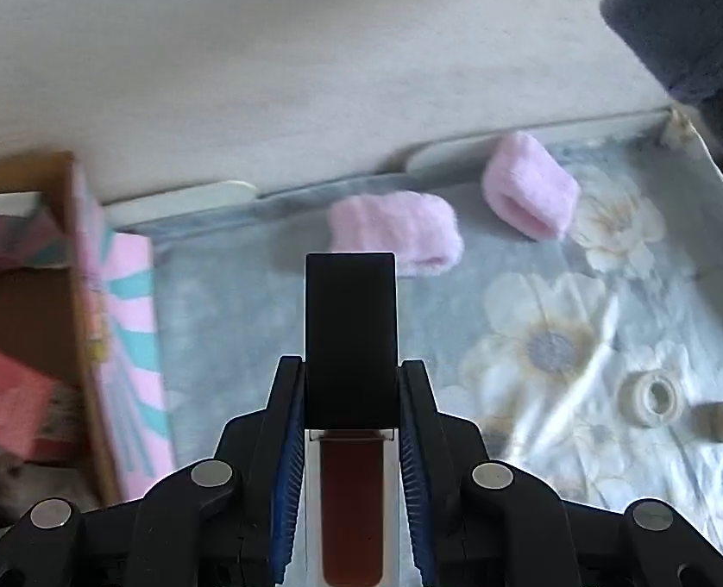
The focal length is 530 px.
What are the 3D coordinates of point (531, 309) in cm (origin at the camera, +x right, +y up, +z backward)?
(11.2, -1.1, -33.7)

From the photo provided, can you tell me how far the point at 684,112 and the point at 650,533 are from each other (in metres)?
0.42

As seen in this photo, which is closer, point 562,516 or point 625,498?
point 562,516

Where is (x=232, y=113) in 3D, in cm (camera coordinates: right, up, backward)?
(-6.6, 9.3, -25.7)

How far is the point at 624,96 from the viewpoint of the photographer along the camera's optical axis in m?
0.32

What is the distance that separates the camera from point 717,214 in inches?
15.27

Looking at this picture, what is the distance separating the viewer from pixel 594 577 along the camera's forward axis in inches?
2.68

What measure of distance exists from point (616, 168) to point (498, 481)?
385 millimetres

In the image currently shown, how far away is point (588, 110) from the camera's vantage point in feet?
1.08

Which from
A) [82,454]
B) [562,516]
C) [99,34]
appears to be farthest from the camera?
[82,454]

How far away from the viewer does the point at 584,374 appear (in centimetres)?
32.4

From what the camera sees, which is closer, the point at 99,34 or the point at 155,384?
the point at 99,34

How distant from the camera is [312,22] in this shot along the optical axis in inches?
8.55

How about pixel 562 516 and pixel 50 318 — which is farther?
pixel 50 318

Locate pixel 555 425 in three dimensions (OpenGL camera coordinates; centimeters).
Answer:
(12.0, -8.3, -30.8)

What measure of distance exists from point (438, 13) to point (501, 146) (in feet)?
0.40

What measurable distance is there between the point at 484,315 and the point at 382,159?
11.7cm

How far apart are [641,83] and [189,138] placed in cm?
30.1

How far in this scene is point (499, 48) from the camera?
0.837 ft

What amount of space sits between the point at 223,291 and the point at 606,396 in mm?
254

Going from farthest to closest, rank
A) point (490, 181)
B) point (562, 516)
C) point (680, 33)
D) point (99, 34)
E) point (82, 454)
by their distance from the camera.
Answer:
point (490, 181), point (82, 454), point (99, 34), point (680, 33), point (562, 516)

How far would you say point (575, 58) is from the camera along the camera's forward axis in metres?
0.27

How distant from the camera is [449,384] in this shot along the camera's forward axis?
1.011 ft
